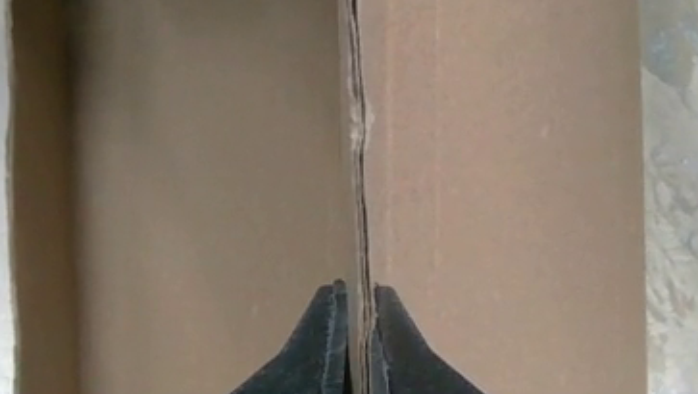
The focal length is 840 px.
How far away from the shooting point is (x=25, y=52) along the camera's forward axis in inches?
12.44

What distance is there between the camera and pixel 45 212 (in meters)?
0.33

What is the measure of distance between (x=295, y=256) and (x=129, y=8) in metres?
0.12

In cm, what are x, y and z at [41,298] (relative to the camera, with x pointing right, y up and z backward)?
(-11.9, -3.9, -32.9)

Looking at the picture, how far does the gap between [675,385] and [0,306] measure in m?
0.29

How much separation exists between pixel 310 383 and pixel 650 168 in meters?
0.31

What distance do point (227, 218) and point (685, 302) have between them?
204 millimetres

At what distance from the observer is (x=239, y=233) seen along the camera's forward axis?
1.103 ft

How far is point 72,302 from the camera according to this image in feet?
1.12

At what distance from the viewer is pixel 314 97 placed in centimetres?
32.5

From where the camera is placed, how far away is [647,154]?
0.37m

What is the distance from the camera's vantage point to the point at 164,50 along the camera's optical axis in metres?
0.33

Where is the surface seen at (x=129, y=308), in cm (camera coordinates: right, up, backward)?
(-8.8, -4.4, -34.1)

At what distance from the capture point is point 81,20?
0.33 metres

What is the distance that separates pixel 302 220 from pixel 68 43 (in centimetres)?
11.8

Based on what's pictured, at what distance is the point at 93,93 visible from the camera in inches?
13.20

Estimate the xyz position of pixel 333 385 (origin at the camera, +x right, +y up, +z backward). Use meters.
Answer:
(-0.002, -0.021, -0.095)

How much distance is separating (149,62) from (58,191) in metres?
0.06
